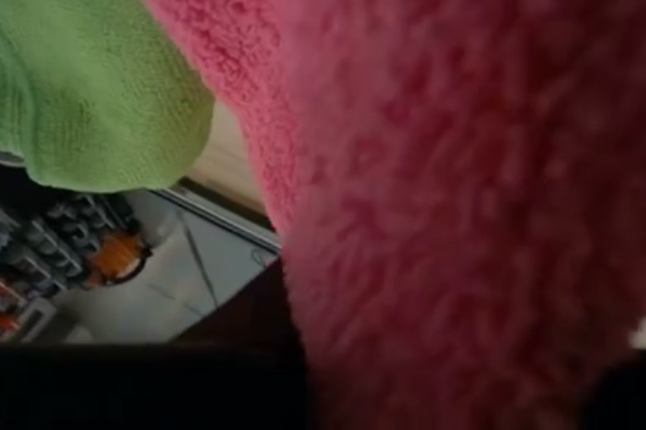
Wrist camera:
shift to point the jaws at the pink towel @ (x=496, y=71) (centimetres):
1.1 to the right; 4.7 up
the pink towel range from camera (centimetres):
6.0
